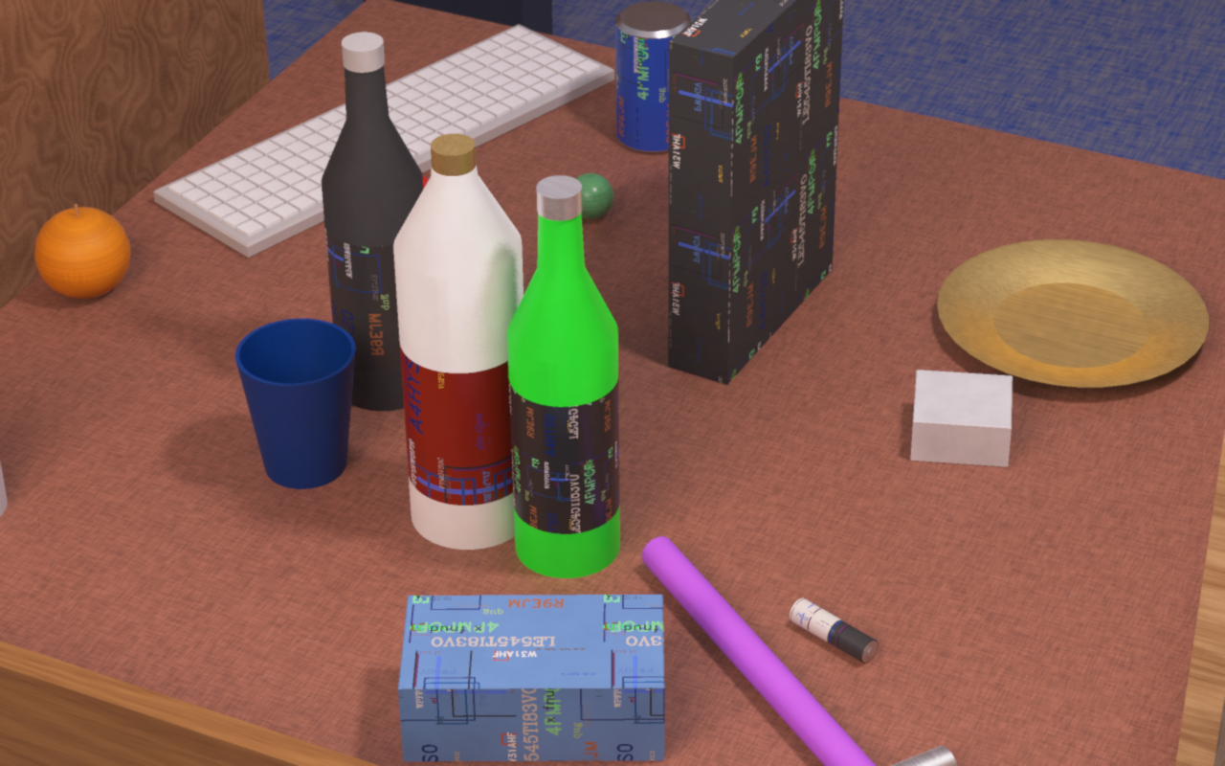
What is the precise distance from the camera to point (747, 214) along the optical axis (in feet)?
6.810

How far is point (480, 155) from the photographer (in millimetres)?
2433

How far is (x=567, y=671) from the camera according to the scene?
1761 millimetres

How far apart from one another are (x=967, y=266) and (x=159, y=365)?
0.662m

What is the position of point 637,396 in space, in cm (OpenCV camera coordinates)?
(2.0, 1.1, 212.5)

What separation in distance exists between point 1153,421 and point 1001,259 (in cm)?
23.1

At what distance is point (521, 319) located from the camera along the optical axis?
72.68 inches

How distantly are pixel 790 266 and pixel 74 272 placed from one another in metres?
0.578

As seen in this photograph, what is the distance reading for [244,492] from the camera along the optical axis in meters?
2.028

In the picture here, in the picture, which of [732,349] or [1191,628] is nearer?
[1191,628]

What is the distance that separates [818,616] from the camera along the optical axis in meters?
1.877

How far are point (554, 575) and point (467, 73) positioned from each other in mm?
726

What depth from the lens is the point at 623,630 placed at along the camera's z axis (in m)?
1.794

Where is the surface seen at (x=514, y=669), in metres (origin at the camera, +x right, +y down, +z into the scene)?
(-0.063, 0.185, 1.763)

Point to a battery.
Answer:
(834,630)

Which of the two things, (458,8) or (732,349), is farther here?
(458,8)

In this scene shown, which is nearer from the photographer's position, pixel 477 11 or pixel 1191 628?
pixel 1191 628

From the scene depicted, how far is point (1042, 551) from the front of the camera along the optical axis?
6.434ft

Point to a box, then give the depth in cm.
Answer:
(962, 418), 203.3 cm
